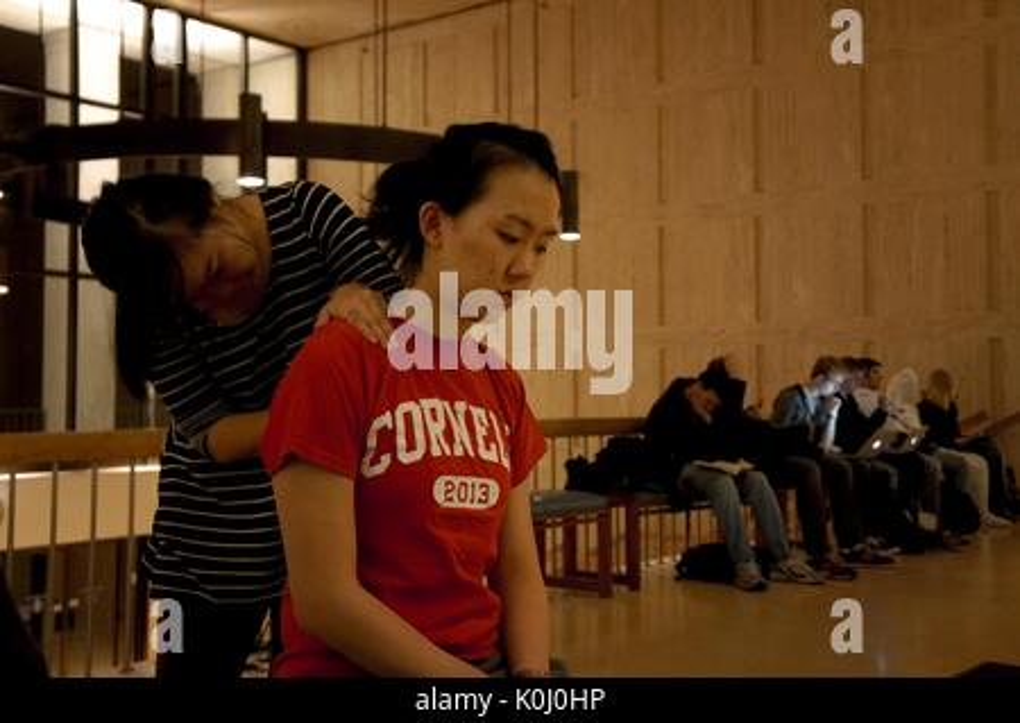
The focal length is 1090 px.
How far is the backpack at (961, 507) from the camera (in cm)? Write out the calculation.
Edge pixels: (959, 489), (959, 536)
True span ≈ 34.3 cm
Apparent span = 536 − 489 = 47 px
Distance from the camera = focal length × true span / apparent span = 1090 × 34.3 / 47 = 795.5 cm
